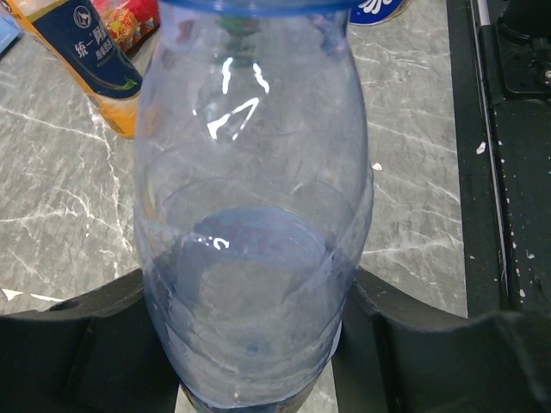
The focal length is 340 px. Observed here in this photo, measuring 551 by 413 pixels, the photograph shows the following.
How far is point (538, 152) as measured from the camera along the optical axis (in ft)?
0.987

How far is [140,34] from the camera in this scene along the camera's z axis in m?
0.486

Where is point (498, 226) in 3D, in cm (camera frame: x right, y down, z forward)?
(18.9, 1.5, 28.2)

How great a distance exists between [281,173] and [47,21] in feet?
0.784

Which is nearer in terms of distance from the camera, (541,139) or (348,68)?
(541,139)

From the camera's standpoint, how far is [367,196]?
1.046 ft

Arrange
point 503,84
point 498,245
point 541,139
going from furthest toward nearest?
point 503,84 → point 541,139 → point 498,245

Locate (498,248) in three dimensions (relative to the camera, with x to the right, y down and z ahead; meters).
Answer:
(0.185, 0.033, 0.275)

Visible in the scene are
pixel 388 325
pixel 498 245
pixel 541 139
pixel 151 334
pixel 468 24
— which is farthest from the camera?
pixel 468 24

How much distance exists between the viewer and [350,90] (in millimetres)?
385

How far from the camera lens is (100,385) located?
6.7cm

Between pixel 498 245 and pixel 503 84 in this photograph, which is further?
pixel 503 84

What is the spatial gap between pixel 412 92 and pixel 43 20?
13.93 inches

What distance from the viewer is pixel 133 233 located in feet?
1.126

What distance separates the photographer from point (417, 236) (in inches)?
11.30

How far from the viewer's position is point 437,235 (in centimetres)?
28.4

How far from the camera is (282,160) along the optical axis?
346 mm

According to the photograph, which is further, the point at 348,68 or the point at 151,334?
the point at 348,68

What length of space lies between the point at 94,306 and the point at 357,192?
270 millimetres

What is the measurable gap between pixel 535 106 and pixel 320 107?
20.8cm

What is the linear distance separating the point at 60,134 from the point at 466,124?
0.487 m

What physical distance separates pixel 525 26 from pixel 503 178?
0.180 m

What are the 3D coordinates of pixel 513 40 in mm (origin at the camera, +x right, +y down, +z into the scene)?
(257, -180, 358)
